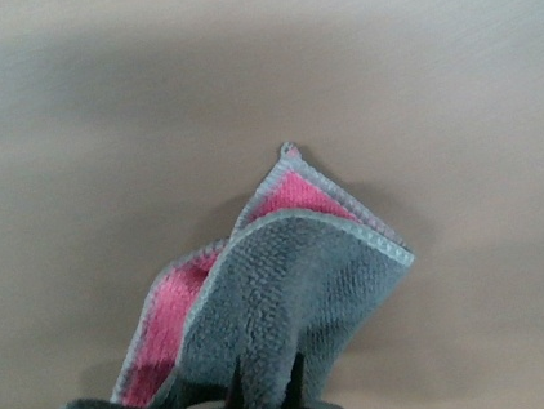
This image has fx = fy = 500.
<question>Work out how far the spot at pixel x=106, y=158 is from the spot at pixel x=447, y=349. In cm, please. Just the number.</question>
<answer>14.2</answer>
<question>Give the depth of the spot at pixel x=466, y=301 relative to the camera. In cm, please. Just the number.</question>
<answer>17.8</answer>
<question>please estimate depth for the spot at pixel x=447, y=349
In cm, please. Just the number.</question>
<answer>18.5</answer>
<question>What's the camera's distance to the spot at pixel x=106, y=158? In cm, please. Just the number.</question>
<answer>17.4</answer>
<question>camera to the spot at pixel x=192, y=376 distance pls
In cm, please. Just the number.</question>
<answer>15.3</answer>
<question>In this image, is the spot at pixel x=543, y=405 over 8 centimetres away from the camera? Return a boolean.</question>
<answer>true</answer>
